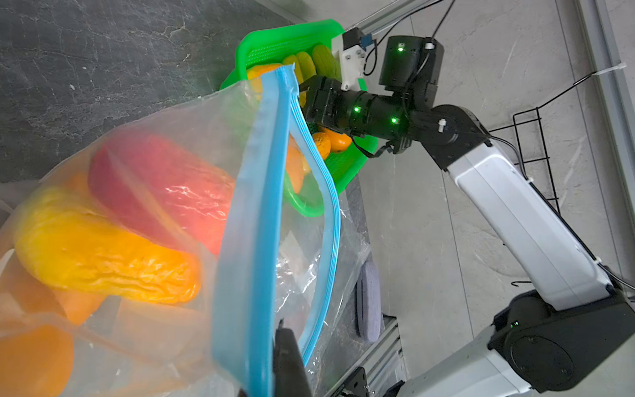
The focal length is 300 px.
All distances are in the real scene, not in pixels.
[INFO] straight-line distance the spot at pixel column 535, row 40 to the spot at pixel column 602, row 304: 0.535 metres
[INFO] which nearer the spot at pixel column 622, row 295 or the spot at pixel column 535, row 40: the spot at pixel column 622, row 295
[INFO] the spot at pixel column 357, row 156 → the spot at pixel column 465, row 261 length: 0.373 metres
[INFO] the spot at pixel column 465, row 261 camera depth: 0.765 metres
